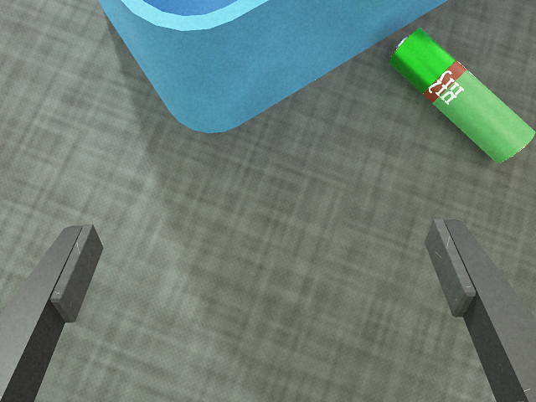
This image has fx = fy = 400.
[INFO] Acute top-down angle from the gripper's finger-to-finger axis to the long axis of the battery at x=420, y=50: 47 degrees
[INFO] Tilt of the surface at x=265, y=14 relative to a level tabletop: 90 degrees
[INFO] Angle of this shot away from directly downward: 11 degrees
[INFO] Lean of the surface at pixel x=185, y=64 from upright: 0 degrees
